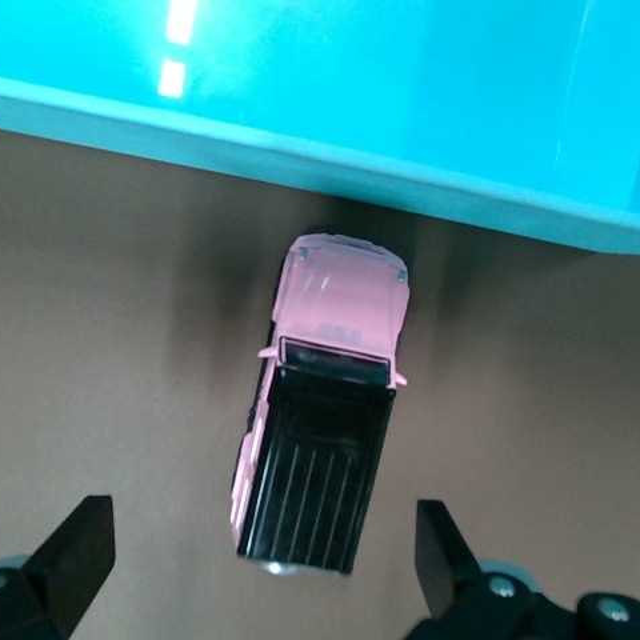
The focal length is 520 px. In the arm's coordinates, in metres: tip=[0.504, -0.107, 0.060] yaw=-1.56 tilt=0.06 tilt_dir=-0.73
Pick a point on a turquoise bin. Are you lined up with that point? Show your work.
Turquoise bin: at (559, 120)
Going straight down, the gripper lands at: (269, 488)
Error right in the image ≈ 0.128 m
Error up in the image ≈ 0.142 m
Image right, in the arm's axes = (cos(yaw), sin(yaw)) = (cos(-1.56), sin(-1.56)) = (0.011, -1.000)
Image up, in the arm's axes = (-sin(yaw), cos(yaw)) = (1.000, 0.011)
Move = error right × image right + error up × image up = 0.128 × (0.011, -1.000) + 0.142 × (1.000, 0.011) = (0.143, -0.126) m
Target = tip + move = (0.504, -0.107) + (0.143, -0.126) = (0.647, -0.233) m
Length of the move = √(0.143² + (-0.126)²) = 0.191 m
Lined up (within 0.02 m)? 0.191 ≥ 0.02, so no
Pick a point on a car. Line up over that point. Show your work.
Car: at (331, 379)
Going straight down, the gripper lands at: (269, 488)
Error right in the image ≈ 0.021 m
Error up in the image ≈ 0.038 m
Image right, in the arm's axes = (cos(yaw), sin(yaw)) = (cos(-1.56), sin(-1.56)) = (0.011, -1.000)
Image up, in the arm's axes = (-sin(yaw), cos(yaw)) = (1.000, 0.011)
Move = error right × image right + error up × image up = 0.021 × (0.011, -1.000) + 0.038 × (1.000, 0.011) = (0.038, -0.021) m
Target = tip + move = (0.504, -0.107) + (0.038, -0.021) = (0.542, -0.128) m
Length of the move = √(0.038² + (-0.021)²) = 0.043 m
Lined up to begin with (within 0.02 m)? 0.043 ≥ 0.02, so no
